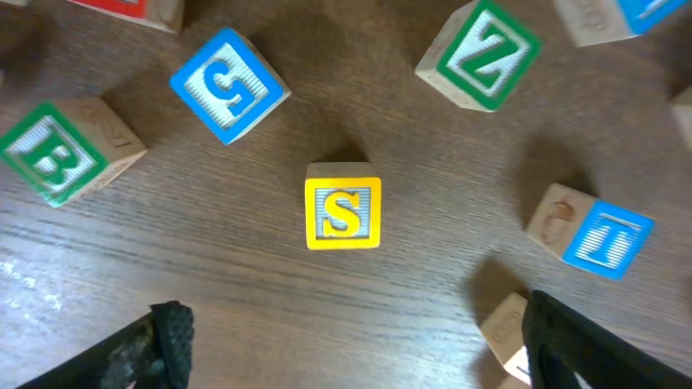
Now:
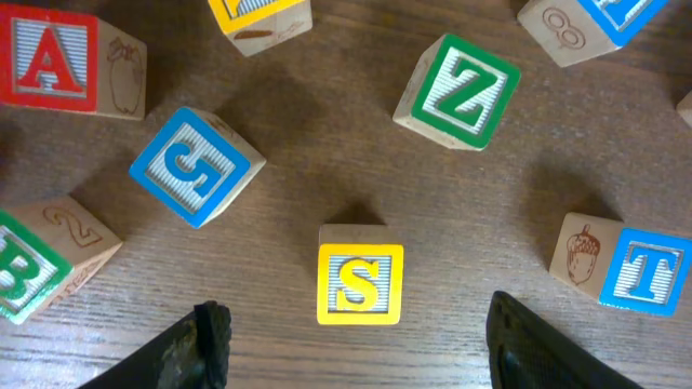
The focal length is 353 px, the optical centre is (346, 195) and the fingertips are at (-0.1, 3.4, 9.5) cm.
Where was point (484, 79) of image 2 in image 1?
[509, 46]
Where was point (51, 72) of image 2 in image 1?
out of view
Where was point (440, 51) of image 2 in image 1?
[474, 12]
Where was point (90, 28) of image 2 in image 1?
out of view
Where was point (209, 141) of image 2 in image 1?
[247, 64]
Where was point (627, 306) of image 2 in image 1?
[584, 267]
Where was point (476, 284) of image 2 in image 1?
[460, 234]
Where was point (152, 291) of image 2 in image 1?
[170, 198]
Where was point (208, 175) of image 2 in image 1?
[242, 96]
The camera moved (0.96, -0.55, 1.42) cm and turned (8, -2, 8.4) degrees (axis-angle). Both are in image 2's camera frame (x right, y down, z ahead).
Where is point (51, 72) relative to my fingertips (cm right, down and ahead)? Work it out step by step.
Match in image 1: out of view, so can't triangulate
Depth ≈ 10.9 cm
Right of the camera ≈ -9.3 cm
Down from the camera ≈ -3.8 cm
From the fingertips = (right, down, depth) − fingertips = (-9.3, -3.8, 10.9) − (-0.1, 3.4, 9.5) = (-9.2, -7.2, 1.4) cm
Is that point where the fingertips would close? no
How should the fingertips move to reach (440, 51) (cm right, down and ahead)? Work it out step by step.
Match in image 1: (474, 12)
Lens distortion: small, but there's too little parallax to triangulate reliably
Depth ≈ 11.4 cm
Right of the camera = (x − centre x) × depth ÷ focal length = (440 − 346) × 11.4 ÷ 353 = 3.0 cm
Down from the camera = (y − centre y) × depth ÷ focal length = (51 − 195) × 11.4 ÷ 353 = -4.7 cm
From the fingertips = (right, down, depth) − fingertips = (3.0, -4.7, 11.4) − (-0.1, 3.4, 9.5) = (3.1, -8.1, 1.9) cm
Is that point where the fingertips would close? no
